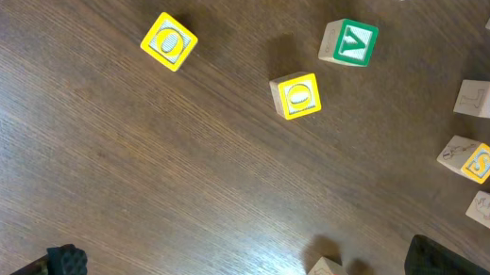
To put the yellow-faced cube at (170,41) at the image centre by sliding the object itself, should it move left or right?

right

To separate the wooden cube at (467,156) from the yellow-faced cube at (170,41) by inserting the gripper between them, on which side of the wooden cube at (467,156) does it enter in the image, right or left?

left

